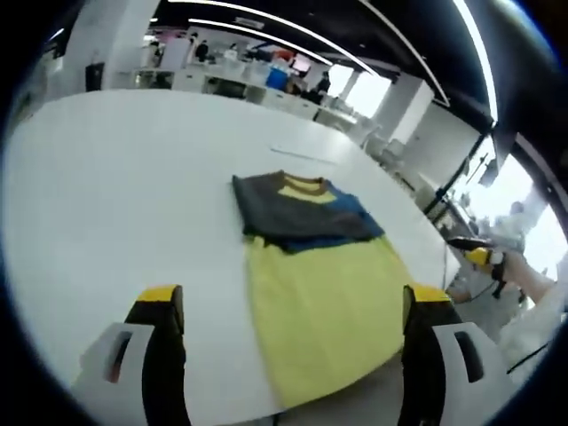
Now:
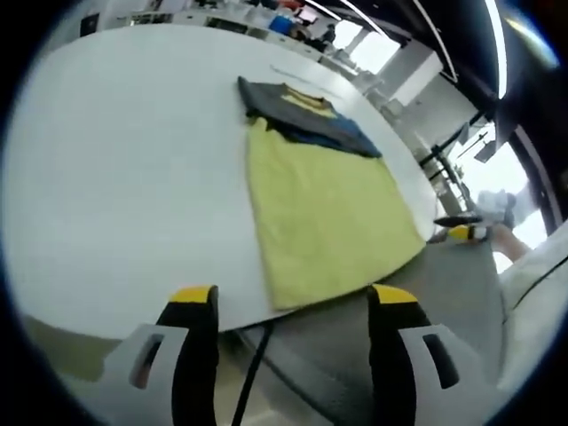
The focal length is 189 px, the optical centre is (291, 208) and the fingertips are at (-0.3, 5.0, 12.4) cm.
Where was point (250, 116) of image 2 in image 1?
[248, 234]
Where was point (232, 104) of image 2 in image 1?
[228, 211]
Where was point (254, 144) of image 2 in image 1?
[253, 267]
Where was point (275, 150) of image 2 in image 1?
[274, 269]
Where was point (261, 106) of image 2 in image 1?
[258, 220]
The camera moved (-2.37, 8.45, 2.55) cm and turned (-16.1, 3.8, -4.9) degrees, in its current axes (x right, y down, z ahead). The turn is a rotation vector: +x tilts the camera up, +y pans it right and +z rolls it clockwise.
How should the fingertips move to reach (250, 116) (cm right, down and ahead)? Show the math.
In image 1: (248, 234)
Lens distortion: too large to triangulate
Estimated depth ≈ 24.5 cm
Right of the camera ≈ -5.9 cm
Down from the camera ≈ -13.3 cm
Offset = (right, down, depth) - fingertips = (-5.9, -13.3, 24.5) - (-0.3, 5.0, 12.4) = (-5.6, -18.3, 12.1) cm
Between the fingers? no
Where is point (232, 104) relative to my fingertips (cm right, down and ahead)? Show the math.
In image 1: (228, 211)
Lens distortion: too large to triangulate
Estimated depth ≈ 25.5 cm
Right of the camera ≈ -9.4 cm
Down from the camera ≈ -16.5 cm
Offset = (right, down, depth) - fingertips = (-9.4, -16.5, 25.5) - (-0.3, 5.0, 12.4) = (-9.1, -21.5, 13.1) cm
Between the fingers? no
